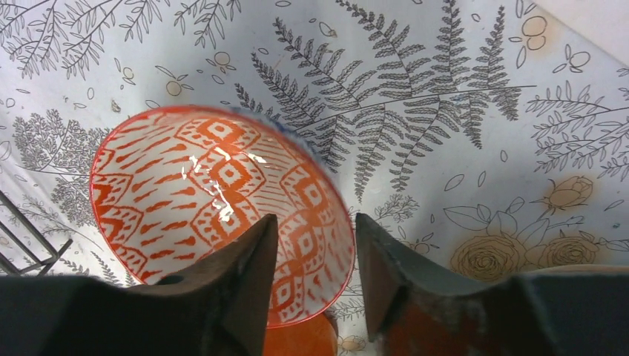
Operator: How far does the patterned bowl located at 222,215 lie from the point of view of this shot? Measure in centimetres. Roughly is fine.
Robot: The camera is 17 centimetres from the patterned bowl located at 222,215.
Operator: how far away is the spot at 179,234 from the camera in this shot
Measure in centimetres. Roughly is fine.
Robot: It's roughly 17 centimetres from the lens.
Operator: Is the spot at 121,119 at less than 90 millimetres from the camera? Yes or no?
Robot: no
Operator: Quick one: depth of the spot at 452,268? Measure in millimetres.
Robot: Somewhere near 191 millimetres.
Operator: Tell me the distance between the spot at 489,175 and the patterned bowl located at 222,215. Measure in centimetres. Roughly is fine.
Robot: Around 14 centimetres, point to point.
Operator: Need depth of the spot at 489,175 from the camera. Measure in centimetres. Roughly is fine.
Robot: Close to 16 centimetres.
